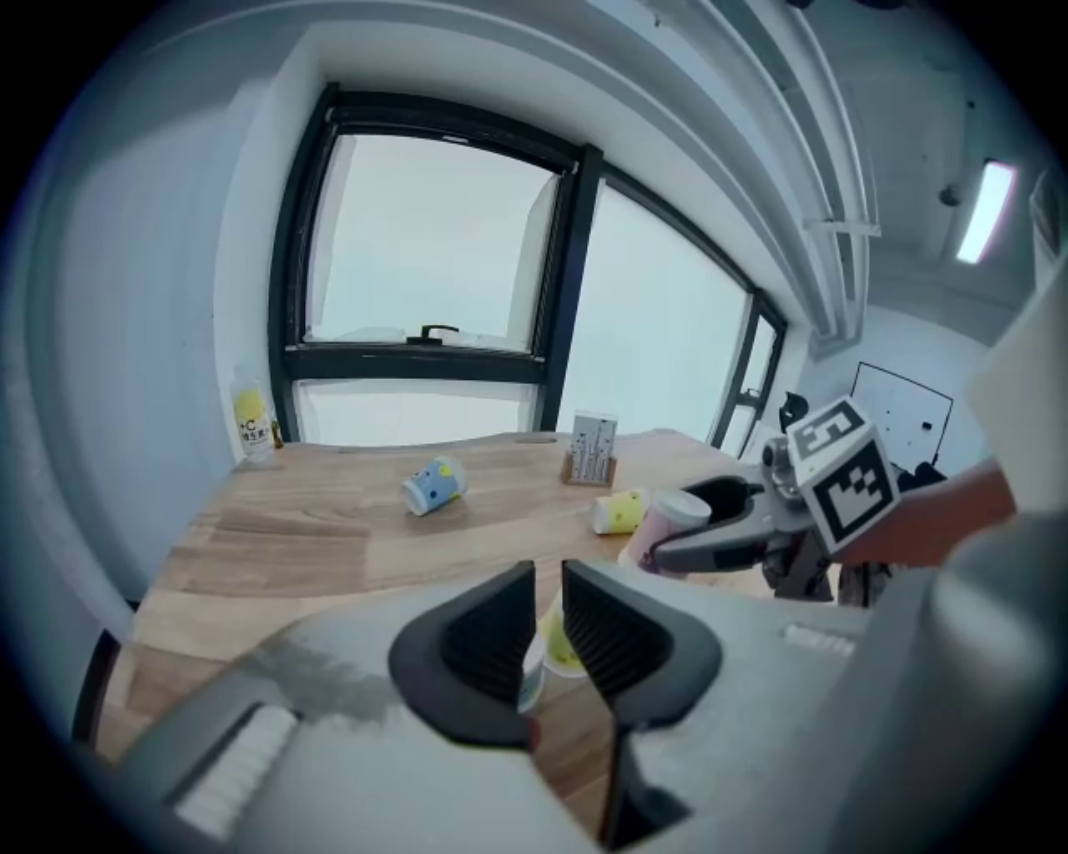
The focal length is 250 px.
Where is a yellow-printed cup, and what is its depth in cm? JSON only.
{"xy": [613, 514], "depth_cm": 34.1}
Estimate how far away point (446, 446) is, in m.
0.561
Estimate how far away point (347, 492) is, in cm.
34.8
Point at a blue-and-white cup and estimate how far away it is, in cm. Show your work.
Pixel: (439, 481)
Edge pixels: (404, 499), (463, 468)
Apparent size = √((463 − 404)² + (499 − 468)²) = 67 px
Real size ≈ 9.7 cm
Depth = focal length × real size / apparent size = 250 × 9.7 / 67 = 36.2 cm
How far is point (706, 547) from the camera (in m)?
0.156
